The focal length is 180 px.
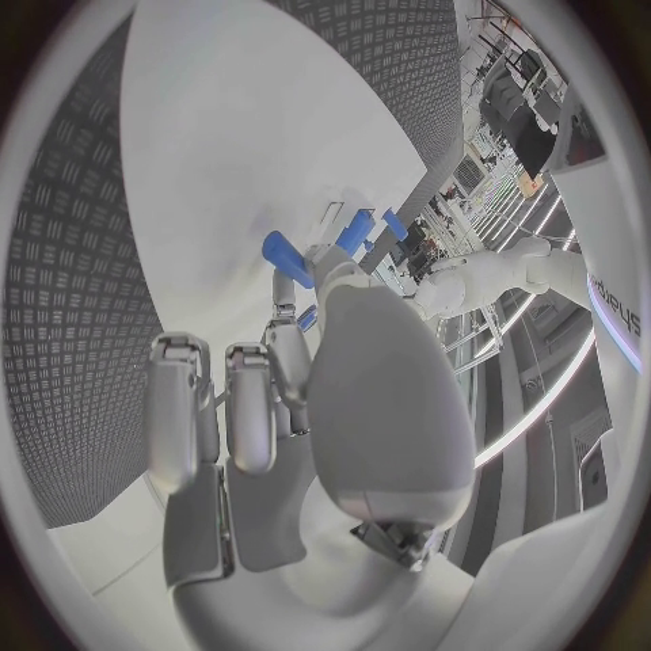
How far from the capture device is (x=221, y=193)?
0.066 m

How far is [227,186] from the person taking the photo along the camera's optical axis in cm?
6.6

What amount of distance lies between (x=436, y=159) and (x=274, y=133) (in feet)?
1.156

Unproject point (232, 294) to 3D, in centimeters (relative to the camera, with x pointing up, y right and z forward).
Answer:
(1.8, -6.7, 13.1)

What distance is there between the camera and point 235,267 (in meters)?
0.111

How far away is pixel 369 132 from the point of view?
0.322 ft

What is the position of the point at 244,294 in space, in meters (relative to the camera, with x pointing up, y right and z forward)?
(0.020, -0.062, 0.145)

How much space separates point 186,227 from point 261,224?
0.150 ft

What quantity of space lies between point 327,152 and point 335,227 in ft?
0.212

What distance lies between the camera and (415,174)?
219mm

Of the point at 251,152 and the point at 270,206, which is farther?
the point at 270,206

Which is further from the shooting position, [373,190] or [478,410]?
[478,410]

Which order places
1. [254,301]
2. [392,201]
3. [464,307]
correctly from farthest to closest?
[464,307] > [392,201] > [254,301]

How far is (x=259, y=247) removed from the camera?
0.115 metres

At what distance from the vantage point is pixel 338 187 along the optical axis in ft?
0.417

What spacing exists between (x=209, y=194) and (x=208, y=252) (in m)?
0.029

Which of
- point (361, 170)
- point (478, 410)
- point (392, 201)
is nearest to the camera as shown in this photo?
point (361, 170)

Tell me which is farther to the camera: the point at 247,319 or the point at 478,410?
the point at 478,410

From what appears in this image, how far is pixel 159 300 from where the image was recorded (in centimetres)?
7.7

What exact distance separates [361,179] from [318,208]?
52 mm

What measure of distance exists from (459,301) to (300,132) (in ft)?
1.380

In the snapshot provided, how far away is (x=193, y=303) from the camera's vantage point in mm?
101

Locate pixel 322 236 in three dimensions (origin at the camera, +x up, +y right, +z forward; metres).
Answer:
(0.064, 0.003, 0.158)
